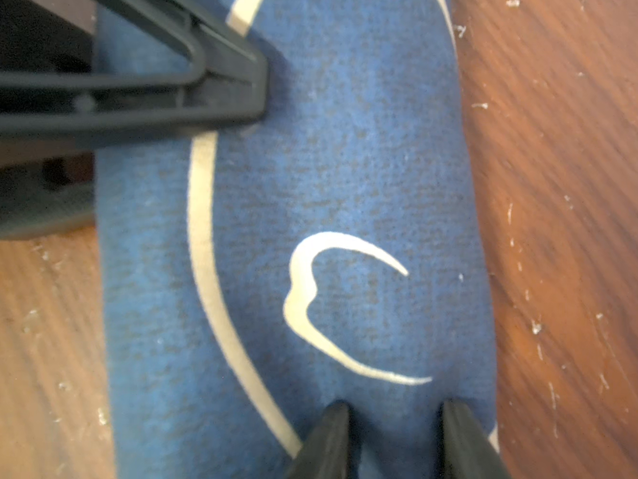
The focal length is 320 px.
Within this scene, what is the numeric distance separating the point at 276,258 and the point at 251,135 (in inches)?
1.26

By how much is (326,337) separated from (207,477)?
0.041 metres

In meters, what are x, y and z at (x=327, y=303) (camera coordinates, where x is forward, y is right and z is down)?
(0.089, 0.003, 0.016)

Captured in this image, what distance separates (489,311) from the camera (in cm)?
9.2

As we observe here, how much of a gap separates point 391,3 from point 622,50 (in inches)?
3.91

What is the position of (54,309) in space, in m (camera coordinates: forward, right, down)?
(0.129, -0.089, 0.022)

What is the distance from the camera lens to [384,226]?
0.284ft

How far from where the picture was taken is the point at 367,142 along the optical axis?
0.290 feet

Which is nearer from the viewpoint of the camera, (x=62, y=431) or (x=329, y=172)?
(x=329, y=172)

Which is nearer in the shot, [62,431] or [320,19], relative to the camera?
[320,19]

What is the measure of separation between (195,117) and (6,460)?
12.6 cm

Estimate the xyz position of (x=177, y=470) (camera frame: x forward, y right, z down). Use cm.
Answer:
(8.4, -3.3, 5.1)

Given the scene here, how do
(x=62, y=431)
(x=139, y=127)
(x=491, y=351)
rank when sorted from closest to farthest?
(x=139, y=127)
(x=491, y=351)
(x=62, y=431)

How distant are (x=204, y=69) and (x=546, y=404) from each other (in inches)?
5.24

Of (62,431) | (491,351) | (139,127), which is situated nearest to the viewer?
(139,127)

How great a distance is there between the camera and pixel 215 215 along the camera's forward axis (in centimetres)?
9.1

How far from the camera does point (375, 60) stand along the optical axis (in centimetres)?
8.9

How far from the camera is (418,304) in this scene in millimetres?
83

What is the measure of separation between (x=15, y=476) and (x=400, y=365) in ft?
0.425

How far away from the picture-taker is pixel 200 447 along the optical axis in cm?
8.5

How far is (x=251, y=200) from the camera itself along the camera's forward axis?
9.2 cm

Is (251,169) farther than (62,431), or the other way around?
(62,431)

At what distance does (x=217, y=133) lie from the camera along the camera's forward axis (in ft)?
0.297
